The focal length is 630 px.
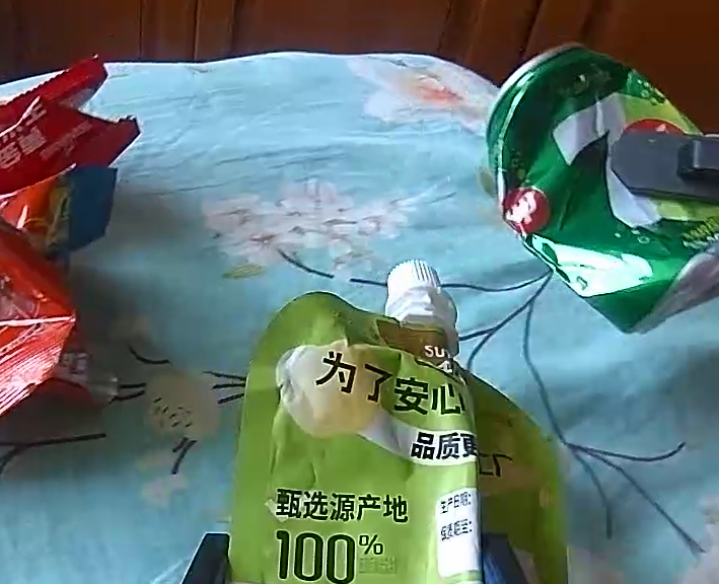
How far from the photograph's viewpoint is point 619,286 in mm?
169

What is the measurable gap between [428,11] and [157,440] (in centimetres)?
70.2

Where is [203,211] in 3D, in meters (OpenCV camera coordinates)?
(-0.061, -0.033, 0.251)

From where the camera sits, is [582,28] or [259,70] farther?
[582,28]

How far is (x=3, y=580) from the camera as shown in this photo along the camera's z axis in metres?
0.13

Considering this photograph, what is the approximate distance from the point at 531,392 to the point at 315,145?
0.16 meters

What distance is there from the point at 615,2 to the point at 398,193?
1.825 ft

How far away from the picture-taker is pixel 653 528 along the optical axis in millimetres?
174

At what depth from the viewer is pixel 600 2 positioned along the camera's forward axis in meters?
0.67

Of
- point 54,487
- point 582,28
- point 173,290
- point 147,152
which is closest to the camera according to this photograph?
point 54,487

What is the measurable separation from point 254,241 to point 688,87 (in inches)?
26.26

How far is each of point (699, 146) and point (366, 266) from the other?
127 mm

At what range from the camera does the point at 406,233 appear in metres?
0.26

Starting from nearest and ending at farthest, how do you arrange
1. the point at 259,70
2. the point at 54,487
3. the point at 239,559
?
the point at 239,559 → the point at 54,487 → the point at 259,70

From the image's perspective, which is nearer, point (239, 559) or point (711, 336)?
point (239, 559)

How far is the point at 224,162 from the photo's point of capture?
28.0 cm

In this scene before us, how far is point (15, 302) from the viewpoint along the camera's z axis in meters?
0.15

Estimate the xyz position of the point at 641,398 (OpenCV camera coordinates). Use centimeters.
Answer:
(10.0, 3.6, 21.3)

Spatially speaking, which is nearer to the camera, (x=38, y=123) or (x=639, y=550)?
(x=639, y=550)

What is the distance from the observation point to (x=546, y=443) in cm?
14.0

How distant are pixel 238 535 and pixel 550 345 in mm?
151

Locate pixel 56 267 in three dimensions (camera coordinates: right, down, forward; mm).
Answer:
(-79, -8, 156)

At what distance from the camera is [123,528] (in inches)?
5.94
